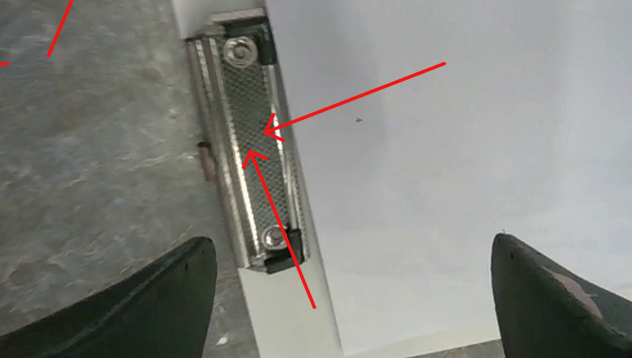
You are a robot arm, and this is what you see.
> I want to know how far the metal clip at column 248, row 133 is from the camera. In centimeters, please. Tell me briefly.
Roughly 20.3 cm.
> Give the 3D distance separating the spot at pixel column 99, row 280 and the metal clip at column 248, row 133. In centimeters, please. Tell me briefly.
Around 8.6 cm.
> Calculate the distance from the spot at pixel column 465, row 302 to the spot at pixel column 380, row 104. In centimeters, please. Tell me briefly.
approx 10.0 cm
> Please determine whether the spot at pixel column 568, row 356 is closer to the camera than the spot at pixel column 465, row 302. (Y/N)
Y
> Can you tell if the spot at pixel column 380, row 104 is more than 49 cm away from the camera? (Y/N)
N
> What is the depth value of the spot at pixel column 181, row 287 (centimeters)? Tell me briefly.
12.0 cm, roughly.
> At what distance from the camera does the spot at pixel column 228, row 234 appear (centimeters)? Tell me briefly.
Depth: 21.9 cm.
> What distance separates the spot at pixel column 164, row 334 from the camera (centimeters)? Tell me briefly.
10.9 cm, roughly.
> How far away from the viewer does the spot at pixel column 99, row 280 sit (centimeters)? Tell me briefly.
22.4 cm.
